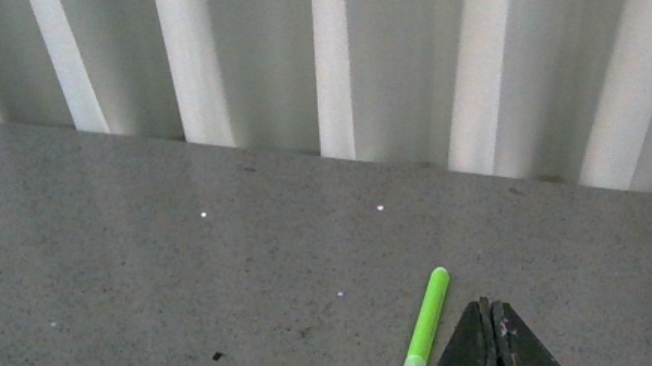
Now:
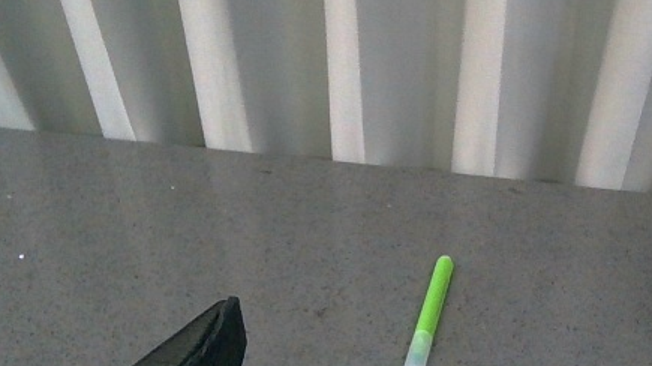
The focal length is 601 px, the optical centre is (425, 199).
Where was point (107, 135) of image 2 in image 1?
[79, 128]
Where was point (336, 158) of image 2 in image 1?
[325, 154]
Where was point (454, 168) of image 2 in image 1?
[451, 165]
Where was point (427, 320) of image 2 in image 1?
[421, 342]
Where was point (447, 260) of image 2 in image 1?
[442, 272]
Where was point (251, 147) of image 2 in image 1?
[233, 141]
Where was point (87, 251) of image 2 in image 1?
[53, 260]
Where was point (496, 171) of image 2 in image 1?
[496, 169]
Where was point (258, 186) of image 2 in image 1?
[240, 186]
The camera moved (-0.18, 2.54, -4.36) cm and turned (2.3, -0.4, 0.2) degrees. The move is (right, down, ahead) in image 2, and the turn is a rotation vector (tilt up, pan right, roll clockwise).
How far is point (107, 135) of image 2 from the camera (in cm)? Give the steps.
Match in image 1: (79, 128)
Lens distortion: small
Corrected for the turn = (79, 128) rotated by (-2.3, 0.4, -0.2) degrees = (86, 154)
Parallax in x = 86 − 107 = -21 px
Pixels from centre = 86 − 425 = -339 px
Depth = (focal length × move right − pixels from centre × move ahead) / parallax = (601 × (-0.18) − (-339) × (-4.36)) / (-21) = (-108.18 − 1478.04) / (-21) = -1586.22 / (-21) = 75.5 cm
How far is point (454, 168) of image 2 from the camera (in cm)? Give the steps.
Match in image 1: (451, 165)
Lens distortion: small
Corrected for the turn = (451, 165) rotated by (-2.3, 0.4, -0.2) degrees = (455, 189)
Parallax in y = 189 − 168 = 21 px
Pixels from centre = 189 − 199 = -10 px
Depth = (focal length × move down − pixels from centre × move ahead) / parallax = (601 × 2.54 − (-10) × (-4.36)) / 21 = (1526.54 − 43.6) / 21 = 1482.94 / 21 = 70.6 cm
